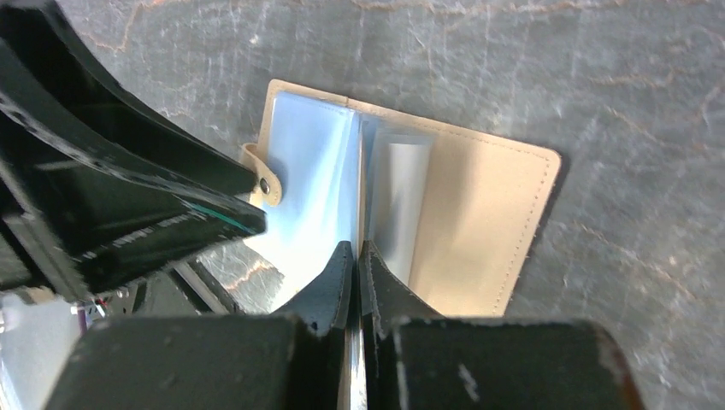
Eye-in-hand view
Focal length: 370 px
- Is pixel column 506, row 145 nearer to the camera than pixel column 433, row 337, or the other way round?
- Pretty sure it's pixel column 433, row 337.
- Give me the depth of pixel column 554, row 140.
- Close to 136 mm.
- What is the distance between pixel column 536, row 298 and pixel column 433, row 337, measured point to point?
- It's about 130 mm.
- Would pixel column 298, row 285 be farther from the viewpoint than pixel column 536, row 298? Answer yes or no.
- yes
- Depth estimate for pixel column 291, row 234, please.
- It's 210 mm away.
